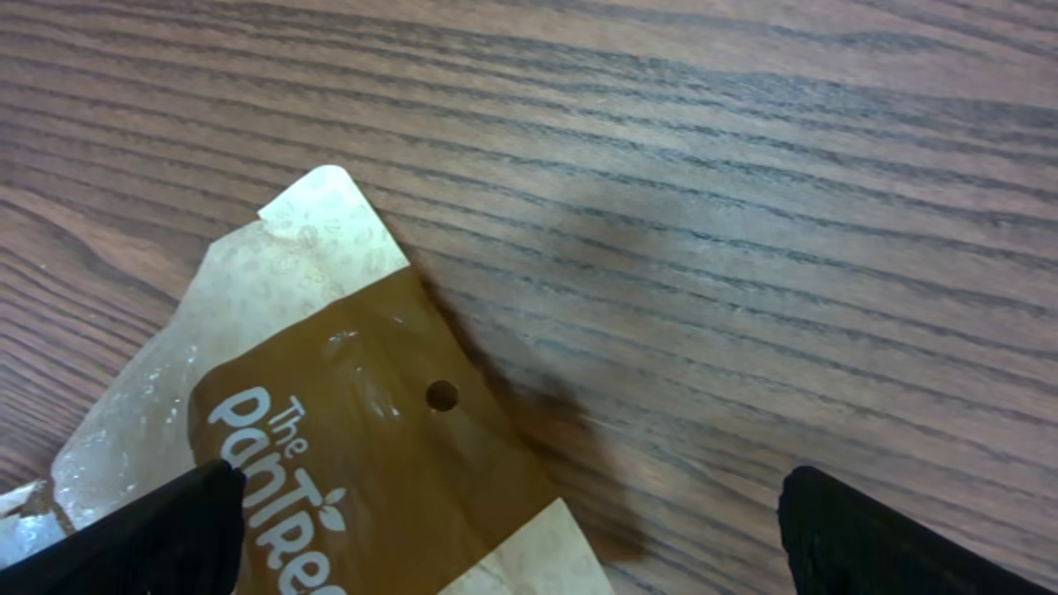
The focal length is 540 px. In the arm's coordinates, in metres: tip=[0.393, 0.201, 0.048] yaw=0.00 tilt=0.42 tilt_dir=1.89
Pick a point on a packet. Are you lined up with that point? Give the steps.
Packet: pixel (303, 377)
Spot straight below the gripper: (551, 416)
Offset right in the image ≈ -0.055 m
Offset up in the image ≈ 0.015 m
Image right, in the arm's axes = (cos(yaw), sin(yaw)) = (cos(0.00), sin(0.00)) = (1.000, 0.000)
Image up, in the arm's axes = (-sin(yaw), cos(yaw)) = (0.000, 1.000)
Move = offset right · image right + offset up · image up = -0.055 · (1.000, 0.000) + 0.015 · (0.000, 1.000) = (-0.055, 0.015) m
New position = tip + move = (0.393, 0.201) + (-0.055, 0.015) = (0.338, 0.216) m
Length of the move = √((-0.055)² + 0.015²) = 0.057 m
Lined up (within 0.02 m)? 0.057 ≥ 0.02, so no
